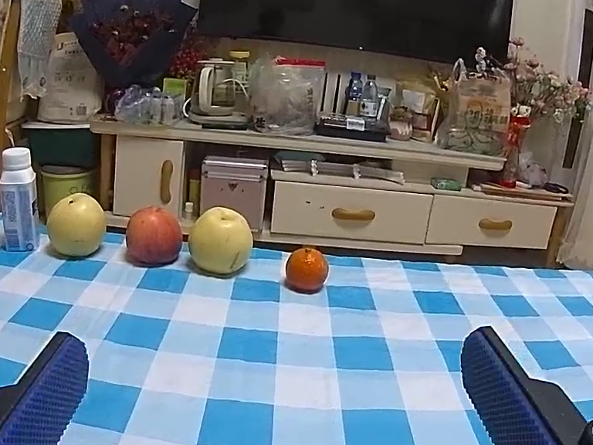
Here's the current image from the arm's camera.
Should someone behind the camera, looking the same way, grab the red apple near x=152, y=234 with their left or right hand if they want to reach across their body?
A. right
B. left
A. right

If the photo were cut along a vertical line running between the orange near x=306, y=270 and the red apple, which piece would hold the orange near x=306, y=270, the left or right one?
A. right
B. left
A. right

